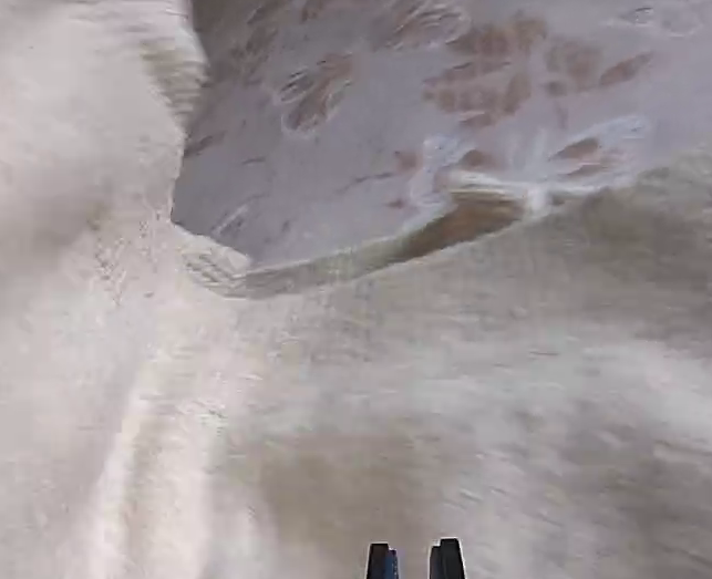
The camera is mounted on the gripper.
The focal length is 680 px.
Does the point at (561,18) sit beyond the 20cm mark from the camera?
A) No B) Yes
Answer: B
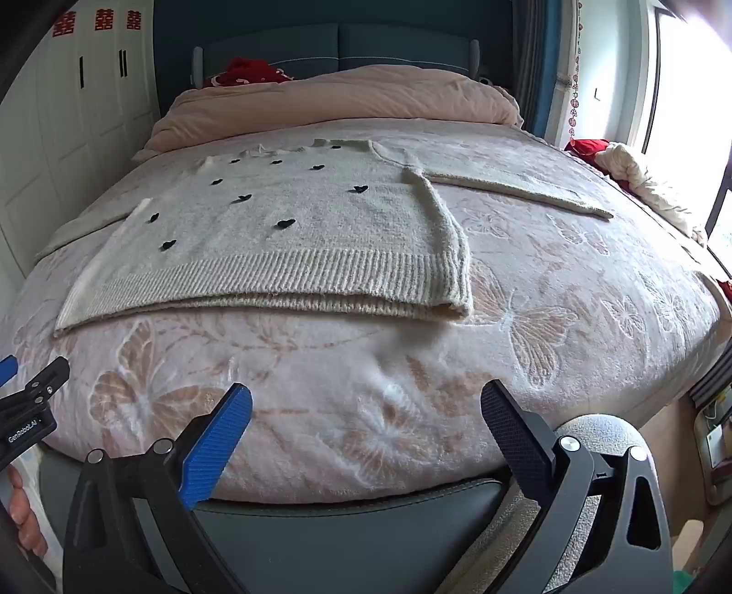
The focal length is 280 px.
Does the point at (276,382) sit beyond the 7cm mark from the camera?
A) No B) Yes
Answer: B
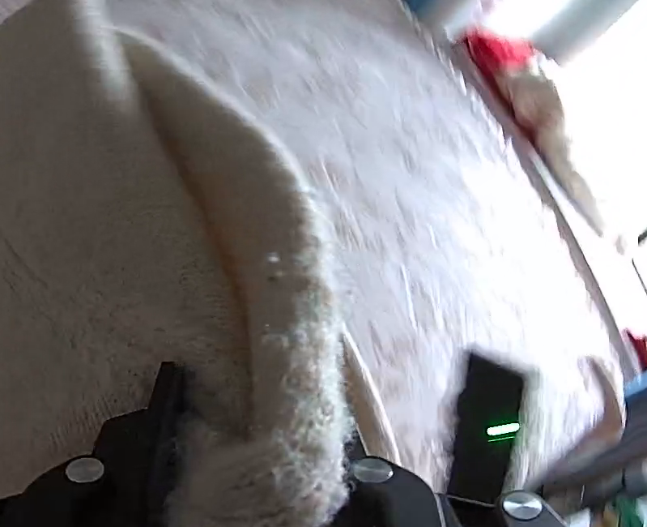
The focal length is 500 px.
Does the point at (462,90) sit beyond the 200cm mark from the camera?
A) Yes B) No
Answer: B
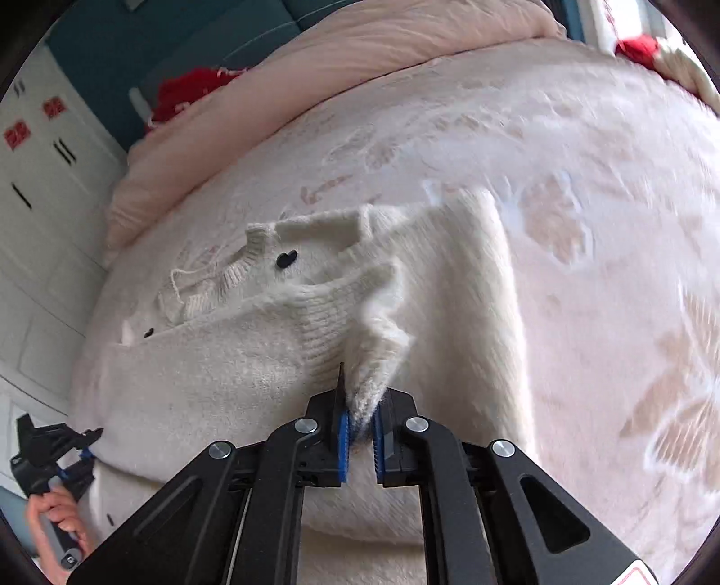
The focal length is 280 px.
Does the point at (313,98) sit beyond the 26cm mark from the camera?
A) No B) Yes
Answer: B
